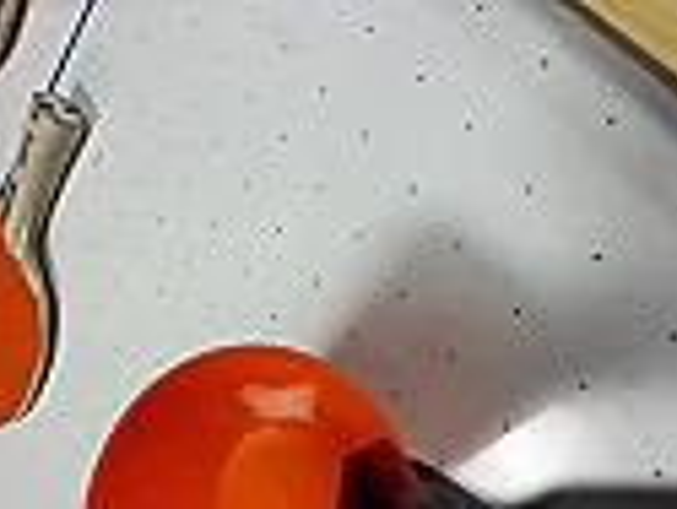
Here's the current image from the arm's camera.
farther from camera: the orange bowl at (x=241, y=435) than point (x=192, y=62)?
No.

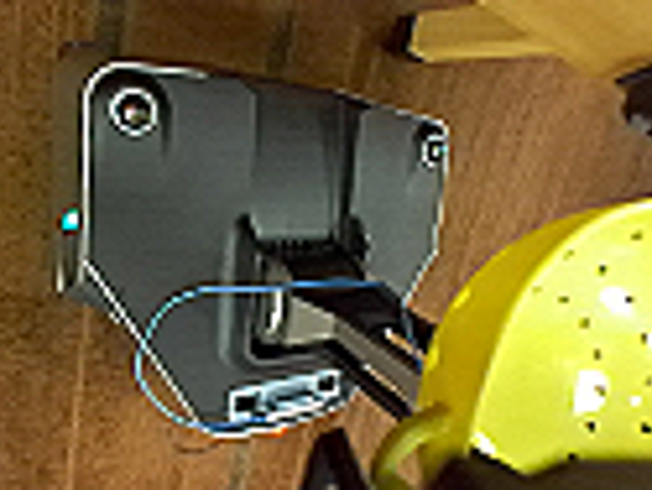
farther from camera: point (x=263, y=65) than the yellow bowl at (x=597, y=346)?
Yes.

